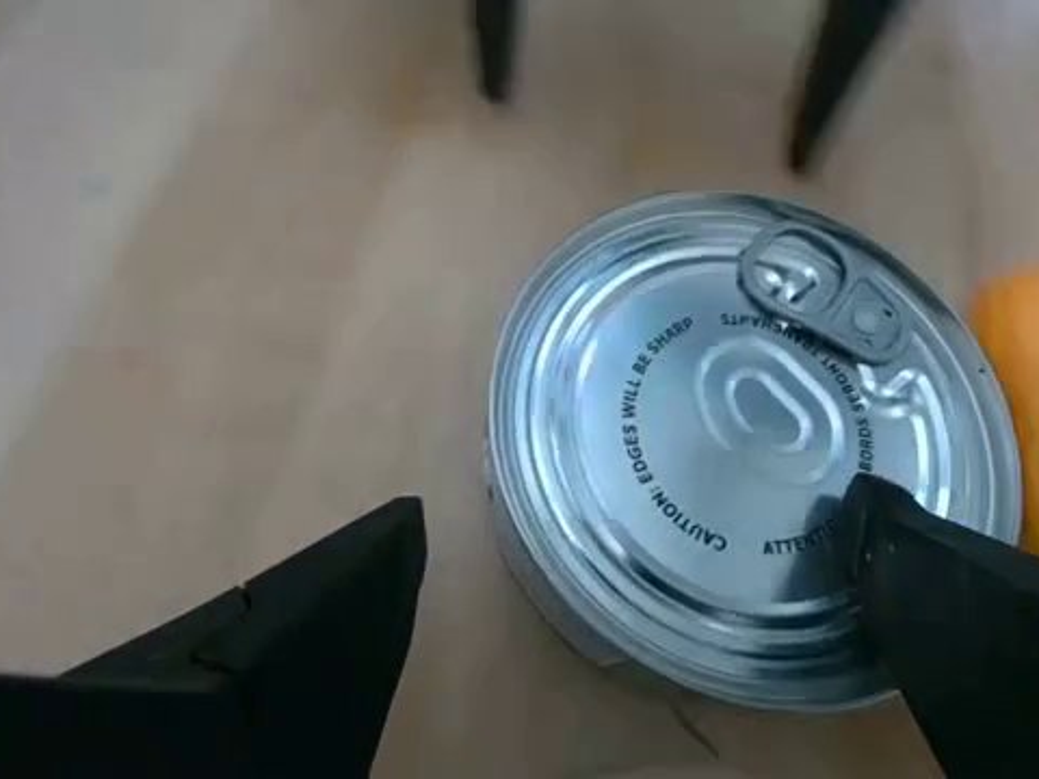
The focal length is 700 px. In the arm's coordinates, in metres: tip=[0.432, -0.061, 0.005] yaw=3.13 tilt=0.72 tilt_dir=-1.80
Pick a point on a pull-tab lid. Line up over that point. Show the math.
Pull-tab lid: pixel (758, 509)
Going straight down, the gripper lands at: (633, 519)
Offset right in the image ≈ 0.017 m
Offset up in the image ≈ 0.000 m
Image right, in the arm's axes = (cos(yaw), sin(yaw)) = (cos(3.13), sin(3.13)) = (-1.000, 0.012)
Image up, in the arm's axes = (-sin(yaw), cos(yaw)) = (-0.012, -1.000)
Move = offset right × image right + offset up × image up = 0.017 × (-1.000, 0.012) + 0.000 × (-0.012, -1.000) = (-0.017, 0.000) m
New position = tip + move = (0.432, -0.061) + (-0.017, 0.000) = (0.415, -0.061) m
Distance to move = √((-0.017)² + 0.000²) = 0.017 m
Lined up before the move (within 0.02 m)? 0.017 < 0.02, so yes
